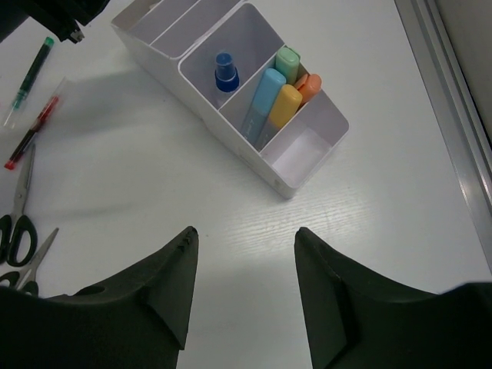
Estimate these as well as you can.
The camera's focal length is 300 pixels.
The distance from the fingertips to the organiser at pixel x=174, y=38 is 24 cm.
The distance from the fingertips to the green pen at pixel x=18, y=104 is 42 cm.
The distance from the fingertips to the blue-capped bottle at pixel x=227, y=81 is 18 cm.
